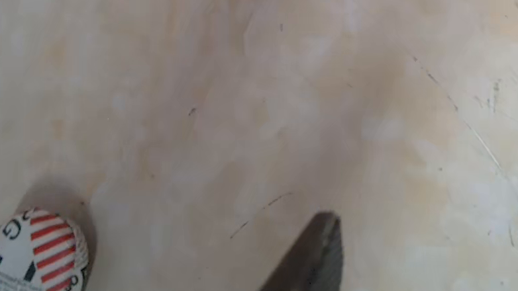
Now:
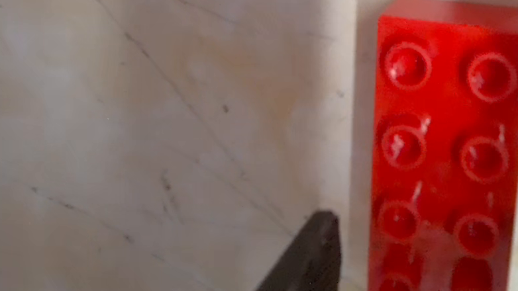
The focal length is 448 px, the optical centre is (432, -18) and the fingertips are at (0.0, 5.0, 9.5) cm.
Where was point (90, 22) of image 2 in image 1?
out of view
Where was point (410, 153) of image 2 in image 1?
out of view
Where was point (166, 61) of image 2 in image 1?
out of view
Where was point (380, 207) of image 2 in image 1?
out of view
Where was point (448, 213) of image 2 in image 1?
out of view
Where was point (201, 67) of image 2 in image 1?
out of view
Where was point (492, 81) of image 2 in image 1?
out of view
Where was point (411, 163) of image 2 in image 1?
out of view
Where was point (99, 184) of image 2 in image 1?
[456, 71]
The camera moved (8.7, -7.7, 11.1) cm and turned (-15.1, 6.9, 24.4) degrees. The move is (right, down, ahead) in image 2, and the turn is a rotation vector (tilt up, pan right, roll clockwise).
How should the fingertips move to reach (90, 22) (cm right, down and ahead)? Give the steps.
In image 1: out of view, so can't triangulate
Depth by eye ≈ 12.3 cm
Right of the camera = (x − centre x) × depth ÷ focal length = (90 − 432) × 12.3 ÷ 448 = -9.4 cm
Down from the camera = (y − centre y) × depth ÷ focal length = (22 − (-18)) × 12.3 ÷ 448 = 1.1 cm
Offset = (right, down, depth) − fingertips = (-9.4, 1.1, 12.3) − (0.0, 5.0, 9.5) = (-9.4, -3.9, 2.8) cm
Is that point where the fingertips would close? no
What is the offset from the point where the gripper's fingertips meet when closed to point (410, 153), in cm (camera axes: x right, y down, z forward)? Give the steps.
In image 1: out of view, so can't triangulate
Depth by eye ≈ 9.4 cm
Right of the camera ≈ -0.5 cm
Down from the camera ≈ 3.4 cm
Offset = (right, down, depth) − fingertips = (-0.5, 3.4, 9.4) − (0.0, 5.0, 9.5) = (-0.5, -1.6, -0.1) cm
Is that point where the fingertips would close? maybe
